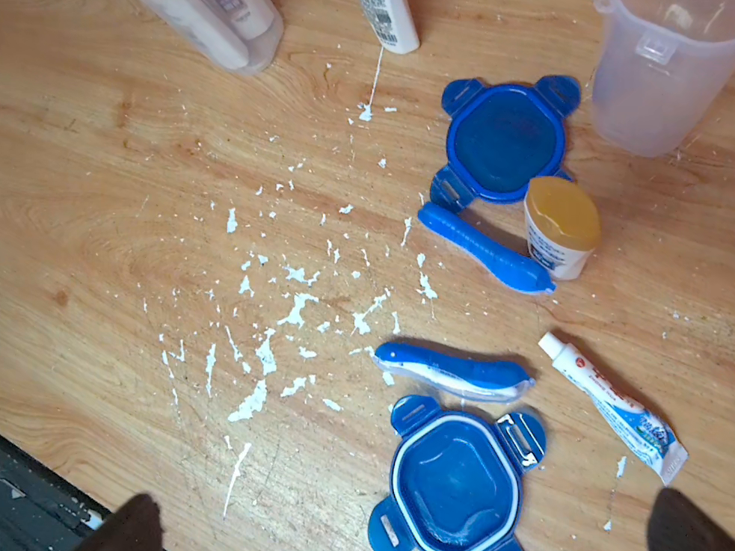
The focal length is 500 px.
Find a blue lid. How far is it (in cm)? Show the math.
Position in the image: (505, 133)
Edge pixels: (503, 84), (508, 202)
Span in pixels = sqrt((508 - 503)**2 + (202 - 84)**2) = 118 px
True span ~ 8.4 cm
Depth = focal length * true span / span in pixels = 500 * 8.4 / 118 = 35.6 cm
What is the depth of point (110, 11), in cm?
51.4
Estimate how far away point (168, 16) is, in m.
0.369
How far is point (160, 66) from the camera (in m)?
0.481
